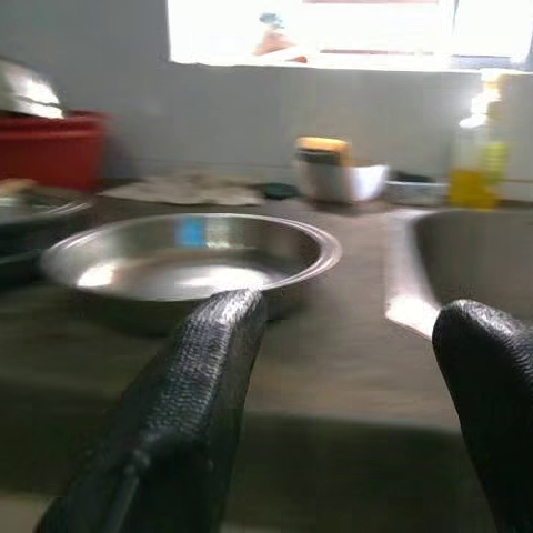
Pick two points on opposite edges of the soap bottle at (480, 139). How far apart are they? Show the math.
Physical size: about 19.0 cm
Endpoints: (473, 207), (489, 69)
Size in the image = sqrt((489 - 473)^2 + (207 - 69)^2) = 139 px
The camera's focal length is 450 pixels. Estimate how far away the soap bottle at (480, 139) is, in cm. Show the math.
Distance = focal length * physical size / size in the image = 450 * 19.0 / 139 = 61.5 cm
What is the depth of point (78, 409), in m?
0.22
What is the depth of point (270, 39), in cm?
91.7
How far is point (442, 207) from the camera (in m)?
0.65
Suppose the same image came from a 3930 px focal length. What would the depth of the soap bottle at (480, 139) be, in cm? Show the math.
Distance = focal length * physical size / size in the image = 3930 * 19.0 / 139 = 537.2 cm
